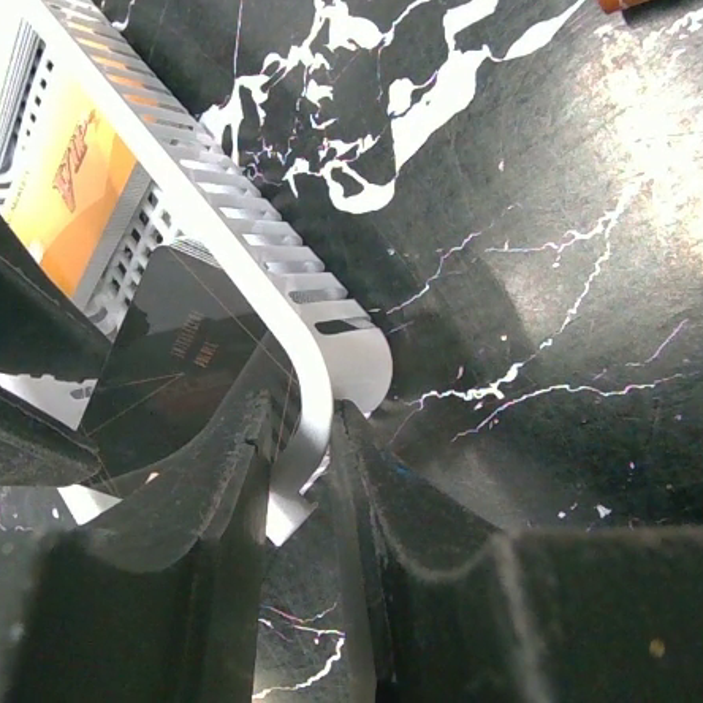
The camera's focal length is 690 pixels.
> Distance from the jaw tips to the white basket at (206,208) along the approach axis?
32 millimeters
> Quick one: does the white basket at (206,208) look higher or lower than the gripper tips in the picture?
higher
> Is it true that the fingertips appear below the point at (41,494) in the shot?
no
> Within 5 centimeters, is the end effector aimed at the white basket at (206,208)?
yes
